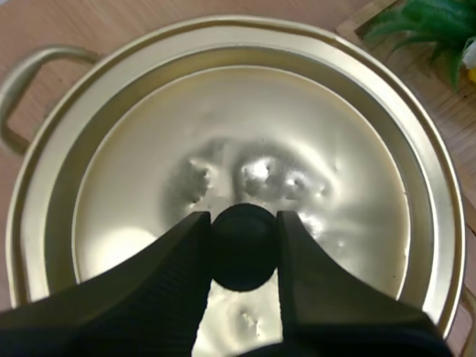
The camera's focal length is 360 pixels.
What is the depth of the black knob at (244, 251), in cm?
11.6
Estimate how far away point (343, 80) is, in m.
0.14
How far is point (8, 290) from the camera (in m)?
0.21
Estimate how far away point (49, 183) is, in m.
0.13
